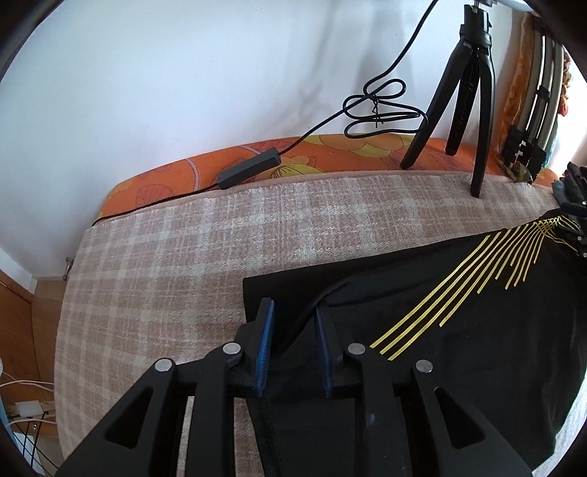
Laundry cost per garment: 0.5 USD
Prompt: Determine the distance from the checked beige blanket located at (183, 264) to the spot at (259, 327).
Response: About 4.5 inches.

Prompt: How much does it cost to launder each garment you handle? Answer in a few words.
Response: 0.5 USD per garment

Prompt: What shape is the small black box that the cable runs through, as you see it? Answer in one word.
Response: Rectangular

Prompt: Hey, which is nearer the camera, the spot at (174, 266) or the spot at (217, 150)?
Response: The spot at (174, 266).

Prompt: So is the checked beige blanket located at (183, 264) further from the camera than 3 inches, would you say? Yes or no?
Response: Yes.

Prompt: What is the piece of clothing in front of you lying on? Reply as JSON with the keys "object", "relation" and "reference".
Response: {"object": "black garment", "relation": "on", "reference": "checked beige cloth"}

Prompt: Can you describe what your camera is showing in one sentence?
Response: My black gripper is over a black garment with yellow stripes lying on a checked beige cloth, with a coiled black cable and a small black tripod near a white wall behind it.

Prompt: What's the distance to the spot at (259, 327) from the camera position?
Response: About 3.7 inches.

